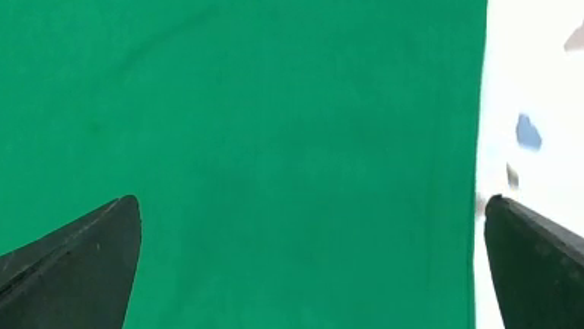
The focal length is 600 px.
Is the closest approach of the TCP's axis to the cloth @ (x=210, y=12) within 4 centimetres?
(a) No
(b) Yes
a
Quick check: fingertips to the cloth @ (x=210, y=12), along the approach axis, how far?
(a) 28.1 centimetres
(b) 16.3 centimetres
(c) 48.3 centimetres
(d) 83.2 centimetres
b
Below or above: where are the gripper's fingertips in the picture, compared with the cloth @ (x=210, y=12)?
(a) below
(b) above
a
